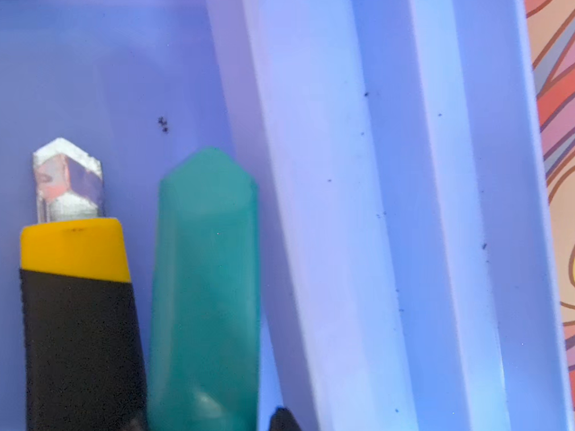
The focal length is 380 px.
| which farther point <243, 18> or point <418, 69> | Point <418, 69> |
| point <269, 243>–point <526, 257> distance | 13 cm |
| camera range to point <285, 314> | 10 cm |
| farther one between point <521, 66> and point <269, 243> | Point <521, 66> |
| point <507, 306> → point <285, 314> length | 13 cm |
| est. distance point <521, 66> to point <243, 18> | 12 cm |
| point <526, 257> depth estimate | 18 cm |
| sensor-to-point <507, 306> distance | 18 cm |
